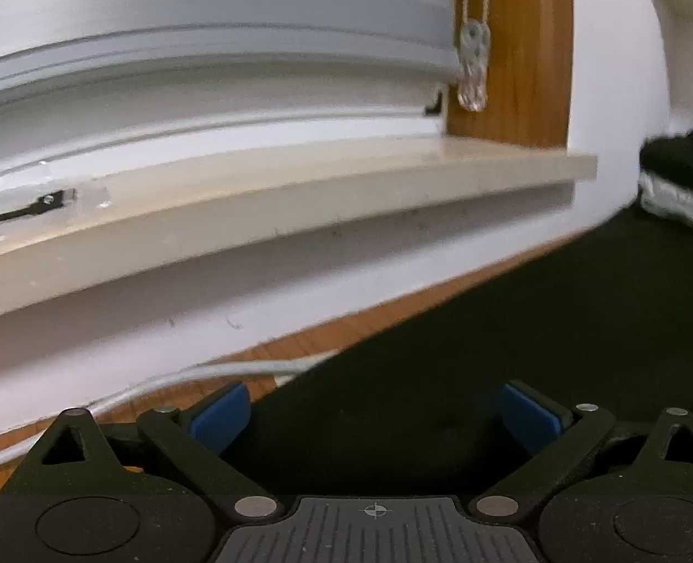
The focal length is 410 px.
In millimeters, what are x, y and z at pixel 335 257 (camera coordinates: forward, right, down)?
(281, -7, -16)

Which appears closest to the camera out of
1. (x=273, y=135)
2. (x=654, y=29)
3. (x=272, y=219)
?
(x=272, y=219)

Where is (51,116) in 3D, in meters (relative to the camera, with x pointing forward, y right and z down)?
(0.203, -0.195, -0.106)

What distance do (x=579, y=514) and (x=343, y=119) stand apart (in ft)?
1.129

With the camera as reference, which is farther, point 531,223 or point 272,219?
point 531,223

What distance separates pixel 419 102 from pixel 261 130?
0.573 ft

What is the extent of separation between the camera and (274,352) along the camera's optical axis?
25.6 centimetres

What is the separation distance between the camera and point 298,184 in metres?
0.197

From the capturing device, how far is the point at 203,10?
223 mm

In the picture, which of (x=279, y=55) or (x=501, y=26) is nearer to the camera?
(x=279, y=55)

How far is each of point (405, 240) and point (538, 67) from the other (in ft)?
0.702

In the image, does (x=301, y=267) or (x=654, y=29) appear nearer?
(x=301, y=267)

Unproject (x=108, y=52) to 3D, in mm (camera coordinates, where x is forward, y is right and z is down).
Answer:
(198, -151, -142)

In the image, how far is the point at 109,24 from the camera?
19.1 cm

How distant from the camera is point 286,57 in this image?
0.880ft

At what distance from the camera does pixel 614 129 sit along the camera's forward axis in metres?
0.489

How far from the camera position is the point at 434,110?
1.322 feet

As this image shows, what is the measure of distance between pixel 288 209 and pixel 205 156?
0.112 meters

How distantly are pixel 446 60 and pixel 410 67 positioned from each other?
0.045 metres

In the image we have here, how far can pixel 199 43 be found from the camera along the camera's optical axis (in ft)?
0.751

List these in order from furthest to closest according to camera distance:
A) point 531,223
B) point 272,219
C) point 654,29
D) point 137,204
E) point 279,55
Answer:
1. point 654,29
2. point 531,223
3. point 279,55
4. point 272,219
5. point 137,204

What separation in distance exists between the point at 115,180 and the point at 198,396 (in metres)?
0.137

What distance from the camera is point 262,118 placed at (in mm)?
299
